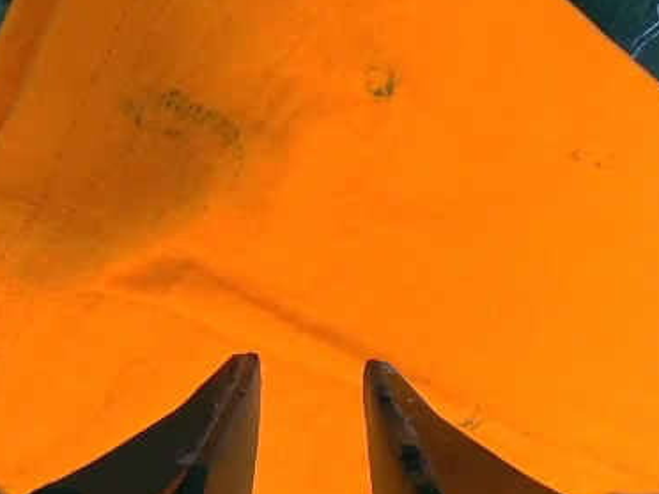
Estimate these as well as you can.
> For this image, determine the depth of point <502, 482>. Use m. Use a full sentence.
The camera is separated from point <502, 482> by 0.081 metres.
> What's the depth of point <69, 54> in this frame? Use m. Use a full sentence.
Point <69, 54> appears at a camera distance of 0.150 metres.
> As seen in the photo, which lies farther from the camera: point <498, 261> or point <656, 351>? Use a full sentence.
From the camera's viewpoint, the farther of point <498, 261> and point <656, 351> is point <656, 351>.
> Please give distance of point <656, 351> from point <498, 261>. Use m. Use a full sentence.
From point <656, 351> to point <498, 261> it is 0.101 metres.
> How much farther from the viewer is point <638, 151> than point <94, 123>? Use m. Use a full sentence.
Subtracting the depth of point <94, 123> from that of point <638, 151> gives 0.066 metres.
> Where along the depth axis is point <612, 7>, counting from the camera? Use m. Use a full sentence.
The distance from the camera to point <612, 7> is 0.201 metres.
